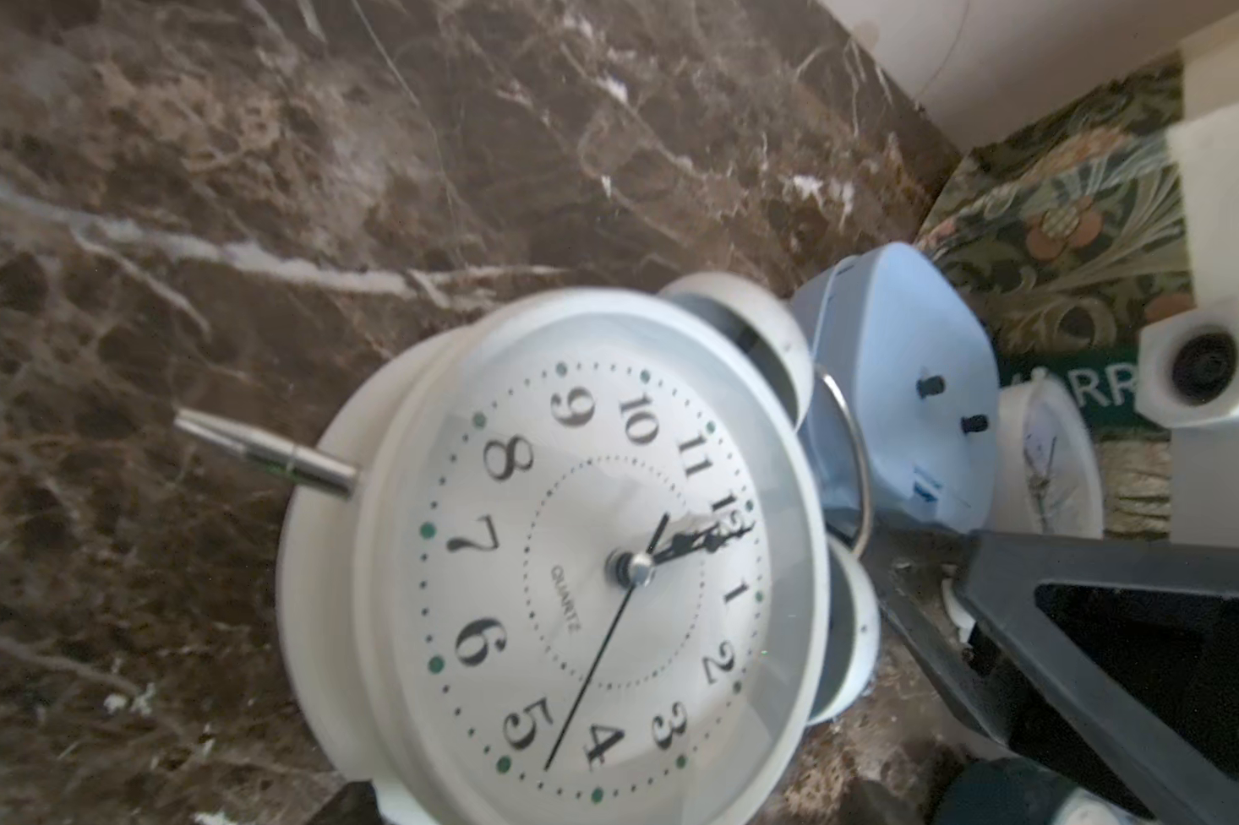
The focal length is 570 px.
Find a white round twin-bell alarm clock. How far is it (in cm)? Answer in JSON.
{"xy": [559, 593], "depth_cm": 10.4}
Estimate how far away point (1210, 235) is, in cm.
20.7
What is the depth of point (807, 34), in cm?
25.0
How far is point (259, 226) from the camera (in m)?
0.124
